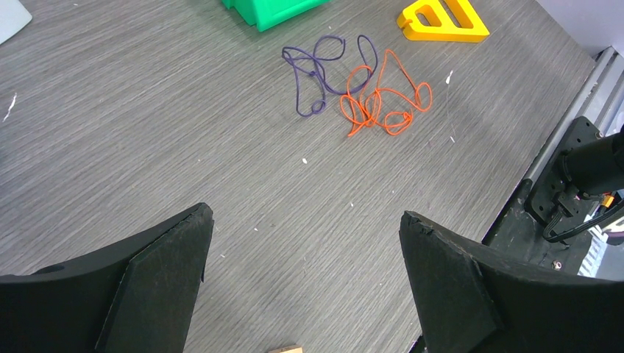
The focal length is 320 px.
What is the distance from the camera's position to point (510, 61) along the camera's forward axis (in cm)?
45.2

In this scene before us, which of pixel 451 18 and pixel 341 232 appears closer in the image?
pixel 341 232

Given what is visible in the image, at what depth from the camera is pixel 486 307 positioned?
7.6 centimetres

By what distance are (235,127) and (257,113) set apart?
0.088 ft

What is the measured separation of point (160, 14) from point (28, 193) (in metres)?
0.20

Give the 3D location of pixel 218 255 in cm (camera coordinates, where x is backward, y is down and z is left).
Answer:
(-25.9, 6.4, 7.7)

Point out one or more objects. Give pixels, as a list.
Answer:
- dark purple cable (316, 70)
- orange-red cable (377, 92)

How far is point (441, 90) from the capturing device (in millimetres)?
393

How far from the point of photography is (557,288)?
5.4cm

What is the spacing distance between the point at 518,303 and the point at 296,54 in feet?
1.07

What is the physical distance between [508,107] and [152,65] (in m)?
0.43

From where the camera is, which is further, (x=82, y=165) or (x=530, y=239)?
(x=530, y=239)

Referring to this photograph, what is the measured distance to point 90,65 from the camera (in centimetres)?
27.5

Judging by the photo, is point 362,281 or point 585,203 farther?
point 585,203

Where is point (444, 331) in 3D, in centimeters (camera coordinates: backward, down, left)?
(-9.9, 4.9, -4.2)

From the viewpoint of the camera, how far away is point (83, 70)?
10.72 inches

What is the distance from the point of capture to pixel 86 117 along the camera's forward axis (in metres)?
0.26

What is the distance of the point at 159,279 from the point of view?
0.10 m
